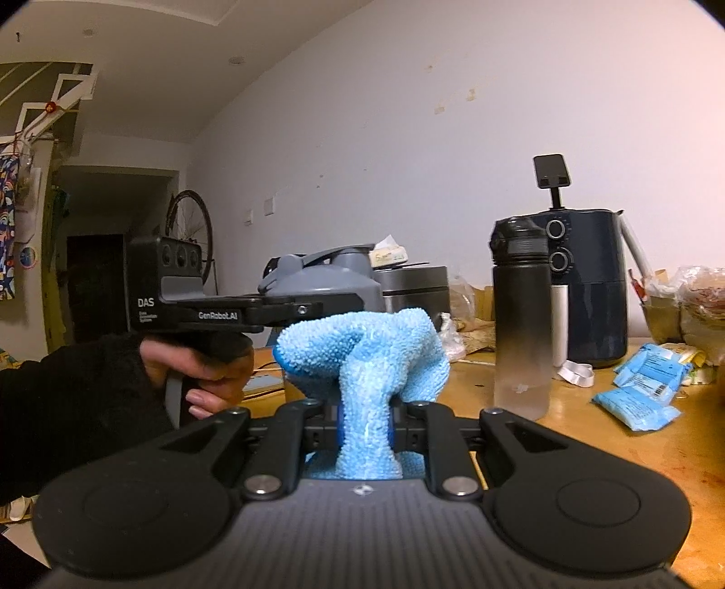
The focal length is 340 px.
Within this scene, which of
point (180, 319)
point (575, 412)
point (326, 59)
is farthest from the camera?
point (326, 59)

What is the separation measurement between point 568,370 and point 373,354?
497mm

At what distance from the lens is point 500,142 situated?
37.72 inches

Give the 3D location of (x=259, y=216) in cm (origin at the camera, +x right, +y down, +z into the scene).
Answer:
(-59.1, -51.7, 185.1)

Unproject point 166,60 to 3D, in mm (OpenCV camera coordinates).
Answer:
(-1223, -1543, 1418)

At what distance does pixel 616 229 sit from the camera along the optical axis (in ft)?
1.567

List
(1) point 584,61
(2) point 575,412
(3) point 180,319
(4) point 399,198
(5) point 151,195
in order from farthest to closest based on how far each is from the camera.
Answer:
1. (5) point 151,195
2. (4) point 399,198
3. (1) point 584,61
4. (2) point 575,412
5. (3) point 180,319

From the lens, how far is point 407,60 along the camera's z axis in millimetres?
1129

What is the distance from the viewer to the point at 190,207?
233.2 centimetres

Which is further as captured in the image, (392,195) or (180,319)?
(392,195)

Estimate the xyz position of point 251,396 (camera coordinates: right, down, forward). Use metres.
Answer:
(-0.185, 0.153, 0.536)

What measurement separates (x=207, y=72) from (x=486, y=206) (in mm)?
1984

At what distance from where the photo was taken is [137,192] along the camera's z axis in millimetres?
2706

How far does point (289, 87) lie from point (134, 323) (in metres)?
1.895

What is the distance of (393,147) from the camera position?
123.3cm

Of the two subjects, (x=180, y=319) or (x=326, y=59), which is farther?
(x=326, y=59)

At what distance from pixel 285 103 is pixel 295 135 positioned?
27.9cm

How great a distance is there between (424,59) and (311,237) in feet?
3.171

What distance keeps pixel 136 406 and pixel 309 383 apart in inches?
8.68

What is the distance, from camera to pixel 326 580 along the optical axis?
3.4 cm

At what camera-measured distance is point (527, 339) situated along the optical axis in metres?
0.353

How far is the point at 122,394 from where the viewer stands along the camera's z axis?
23.3 centimetres
